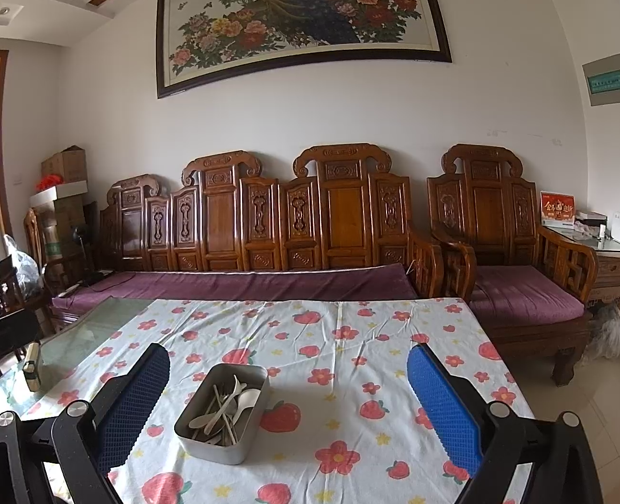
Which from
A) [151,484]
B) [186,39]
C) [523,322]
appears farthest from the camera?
[186,39]

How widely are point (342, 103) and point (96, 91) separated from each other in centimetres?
190.9

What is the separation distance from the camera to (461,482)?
0.956 ft

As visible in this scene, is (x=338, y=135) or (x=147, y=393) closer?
(x=147, y=393)

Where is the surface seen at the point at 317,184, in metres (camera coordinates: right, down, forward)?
(0.044, -0.356, 1.542)

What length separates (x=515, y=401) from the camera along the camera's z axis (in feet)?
1.372

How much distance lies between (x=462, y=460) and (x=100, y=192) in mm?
2478

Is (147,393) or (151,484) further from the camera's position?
(151,484)

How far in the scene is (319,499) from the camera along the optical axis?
305 mm

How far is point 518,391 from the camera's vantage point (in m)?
0.442

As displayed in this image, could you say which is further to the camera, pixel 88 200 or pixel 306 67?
pixel 88 200

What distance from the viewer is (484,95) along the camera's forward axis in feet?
4.259

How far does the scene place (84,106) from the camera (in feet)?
5.462

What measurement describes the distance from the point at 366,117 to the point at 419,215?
60.1cm

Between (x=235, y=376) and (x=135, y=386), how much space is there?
0.500m

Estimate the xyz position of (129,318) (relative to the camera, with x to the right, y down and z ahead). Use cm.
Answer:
(-62.1, 22.5, 86.6)

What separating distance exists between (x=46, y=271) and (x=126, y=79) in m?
1.459

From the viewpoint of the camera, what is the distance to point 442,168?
1.460 meters

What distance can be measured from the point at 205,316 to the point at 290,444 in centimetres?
56.7

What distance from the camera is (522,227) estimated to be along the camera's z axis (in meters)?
1.347

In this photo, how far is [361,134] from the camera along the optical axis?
1491 millimetres

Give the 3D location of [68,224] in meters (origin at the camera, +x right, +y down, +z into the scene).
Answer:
(-1.712, -0.221, 1.581)

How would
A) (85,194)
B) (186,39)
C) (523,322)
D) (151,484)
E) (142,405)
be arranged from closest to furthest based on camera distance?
(142,405) → (151,484) → (523,322) → (186,39) → (85,194)
